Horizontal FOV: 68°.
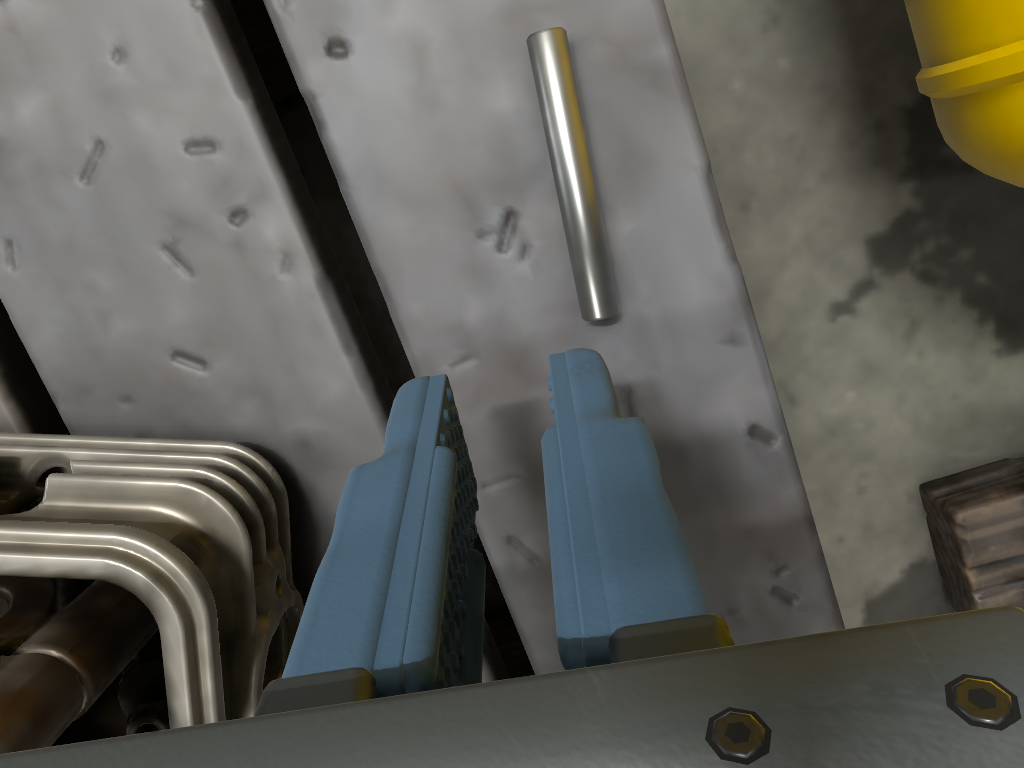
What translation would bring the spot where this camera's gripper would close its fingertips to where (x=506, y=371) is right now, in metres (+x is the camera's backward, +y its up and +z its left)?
(-0.053, 0.011, 0.001)

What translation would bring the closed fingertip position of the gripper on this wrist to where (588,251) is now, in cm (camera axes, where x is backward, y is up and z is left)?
(-3.4, 4.1, -1.9)

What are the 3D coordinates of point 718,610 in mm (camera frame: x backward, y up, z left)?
(-221, -67, -61)

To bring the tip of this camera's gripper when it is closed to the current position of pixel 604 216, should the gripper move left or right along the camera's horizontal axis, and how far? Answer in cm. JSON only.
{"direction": "right", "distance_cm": 2.4}

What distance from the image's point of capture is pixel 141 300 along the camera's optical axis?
0.205 meters

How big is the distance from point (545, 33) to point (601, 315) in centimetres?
6.8

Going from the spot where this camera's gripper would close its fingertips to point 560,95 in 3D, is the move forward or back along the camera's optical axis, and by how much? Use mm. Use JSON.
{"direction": "forward", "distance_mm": 25}

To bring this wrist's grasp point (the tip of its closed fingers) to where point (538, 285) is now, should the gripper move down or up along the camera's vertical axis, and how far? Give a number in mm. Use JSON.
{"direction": "up", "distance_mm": 34}

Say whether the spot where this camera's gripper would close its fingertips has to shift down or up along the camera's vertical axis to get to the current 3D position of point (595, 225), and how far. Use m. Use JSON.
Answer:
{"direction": "up", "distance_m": 0.047}

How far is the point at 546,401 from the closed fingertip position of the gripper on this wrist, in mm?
55

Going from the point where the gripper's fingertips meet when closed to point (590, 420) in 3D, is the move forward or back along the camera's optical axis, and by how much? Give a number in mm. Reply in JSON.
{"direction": "back", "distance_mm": 34}

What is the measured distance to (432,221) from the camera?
0.645 feet

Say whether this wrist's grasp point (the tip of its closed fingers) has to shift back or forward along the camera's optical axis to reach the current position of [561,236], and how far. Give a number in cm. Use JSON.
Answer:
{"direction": "forward", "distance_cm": 4.3}

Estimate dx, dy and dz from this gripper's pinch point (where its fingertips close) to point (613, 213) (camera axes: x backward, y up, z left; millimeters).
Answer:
(-41, 52, -26)

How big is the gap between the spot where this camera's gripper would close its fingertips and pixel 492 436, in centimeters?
5.8

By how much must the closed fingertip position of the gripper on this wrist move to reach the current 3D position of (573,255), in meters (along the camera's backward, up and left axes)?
(-0.036, 0.040, -0.016)

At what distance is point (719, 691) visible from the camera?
2.38 inches

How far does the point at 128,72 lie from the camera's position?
7.50 inches
